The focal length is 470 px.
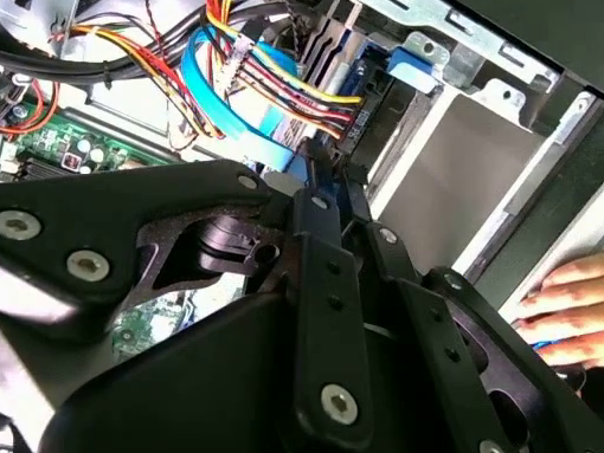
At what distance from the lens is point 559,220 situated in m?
0.179

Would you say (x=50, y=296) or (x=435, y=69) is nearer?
(x=50, y=296)

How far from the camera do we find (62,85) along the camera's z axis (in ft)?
0.950

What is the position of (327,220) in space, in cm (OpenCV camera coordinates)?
(0.6, -0.2, 11.4)

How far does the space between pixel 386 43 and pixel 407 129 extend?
34mm

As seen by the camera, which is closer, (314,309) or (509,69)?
(314,309)

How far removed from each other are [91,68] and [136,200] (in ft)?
0.624

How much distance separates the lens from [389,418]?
2.98 inches

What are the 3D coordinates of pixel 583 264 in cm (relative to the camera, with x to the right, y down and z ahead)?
(24.0, 3.2, 39.9)

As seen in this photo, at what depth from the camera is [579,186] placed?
17.3cm

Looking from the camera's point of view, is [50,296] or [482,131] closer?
[50,296]

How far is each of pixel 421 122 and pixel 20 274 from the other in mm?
149

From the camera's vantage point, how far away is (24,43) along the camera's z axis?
0.769 ft

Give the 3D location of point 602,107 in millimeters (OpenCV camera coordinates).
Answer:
(105, -42, 162)

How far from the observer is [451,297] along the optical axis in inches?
4.56

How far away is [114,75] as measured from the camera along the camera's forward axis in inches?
9.71

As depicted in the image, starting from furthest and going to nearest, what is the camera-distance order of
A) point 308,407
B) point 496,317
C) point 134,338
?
point 134,338, point 496,317, point 308,407

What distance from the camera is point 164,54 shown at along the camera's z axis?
241mm

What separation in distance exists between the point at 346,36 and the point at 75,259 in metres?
0.168

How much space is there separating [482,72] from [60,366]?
16.1cm

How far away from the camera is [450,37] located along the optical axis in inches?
5.86

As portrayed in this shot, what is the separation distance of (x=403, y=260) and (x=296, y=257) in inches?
1.41

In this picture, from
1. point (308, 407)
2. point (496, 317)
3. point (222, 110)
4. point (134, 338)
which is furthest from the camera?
point (134, 338)
